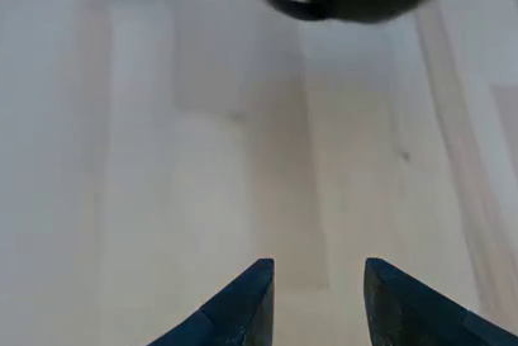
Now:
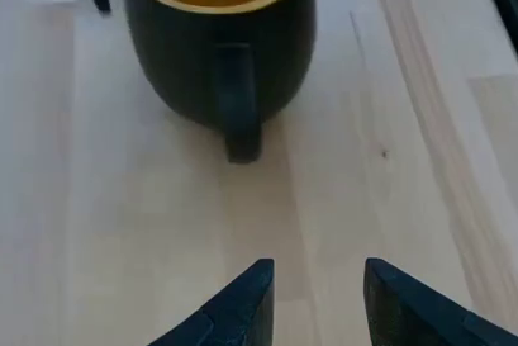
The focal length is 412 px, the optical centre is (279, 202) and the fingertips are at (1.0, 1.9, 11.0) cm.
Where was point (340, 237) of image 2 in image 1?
[357, 237]
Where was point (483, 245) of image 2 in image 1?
[494, 251]
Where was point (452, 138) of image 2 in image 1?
[472, 145]
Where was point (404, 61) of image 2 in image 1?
[430, 65]
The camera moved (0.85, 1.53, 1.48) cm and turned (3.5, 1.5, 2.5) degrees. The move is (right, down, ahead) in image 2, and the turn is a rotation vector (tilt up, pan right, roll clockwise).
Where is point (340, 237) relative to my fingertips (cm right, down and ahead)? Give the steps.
Same point in image 1: (357, 237)
Lens distortion: small
Without the rotation = (357, 237) rotated by (-3.5, -1.5, -2.5) degrees = (348, 259)
Shift in y = 259 - 237 = 22 px
Pixels from centre = 259 - 202 = 57 px
Depth = (focal length · move down - pixels from centre · move ahead) / shift = (412 · 1.53 - 57 · 1.48) / 22 = (630.36 - 84.36) / 22 = 546 / 22 = 24.8 cm
Right of the camera = (x - centre x) · depth / focal length = (340 - 279) · 24.8 / 412 = 3.7 cm
Down from the camera = (y - centre y) · depth / focal length = (237 - 202) · 24.8 / 412 = 2.1 cm
Offset = (right, down, depth) - fingertips = (3.7, 2.1, 24.8) - (1.0, 1.9, 11.0) = (2.7, 0.2, 13.8) cm
If I closed now, would that point be between the fingertips? no
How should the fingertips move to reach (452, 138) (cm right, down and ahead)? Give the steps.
Same point in image 1: (472, 145)
Lens distortion: small
Without the rotation = (472, 145) rotated by (-3.5, -1.5, -2.5) degrees = (456, 163)
Shift in y = 163 - 138 = 25 px
Pixels from centre = 163 - 202 = -39 px
Depth = (focal length · move down - pixels from centre · move ahead) / shift = (412 · 1.53 - (-39) · 1.48) / 25 = (630.36 - (-57.72)) / 25 = 688.08 / 25 = 27.5 cm
Right of the camera = (x - centre x) · depth / focal length = (452 - 279) · 27.5 / 412 = 11.5 cm
Down from the camera = (y - centre y) · depth / focal length = (138 - 202) · 27.5 / 412 = -4.3 cm
Offset = (right, down, depth) - fingertips = (11.5, -4.3, 27.5) - (1.0, 1.9, 11.0) = (10.5, -6.2, 16.5) cm
If I closed now, would that point be between the fingertips? no
